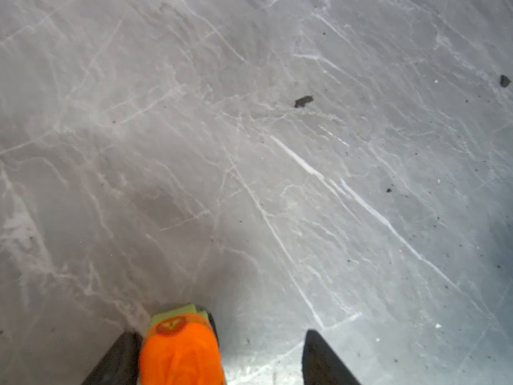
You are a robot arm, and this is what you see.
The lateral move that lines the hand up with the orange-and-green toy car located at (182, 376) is 11 mm to the left.
